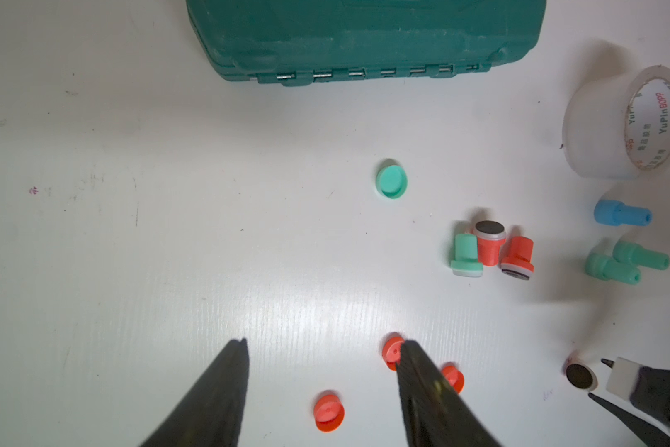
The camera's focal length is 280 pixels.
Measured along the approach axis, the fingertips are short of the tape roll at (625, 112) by 7.4 inches.
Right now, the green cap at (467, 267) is 7.7 inches from the gripper tips.
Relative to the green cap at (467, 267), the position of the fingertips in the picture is lower.
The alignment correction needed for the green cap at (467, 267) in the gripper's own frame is 5.0 inches right and 2.9 inches down.
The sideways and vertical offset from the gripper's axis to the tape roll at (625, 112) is 10.5 inches right and 1.6 inches up.
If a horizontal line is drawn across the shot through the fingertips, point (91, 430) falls below it.
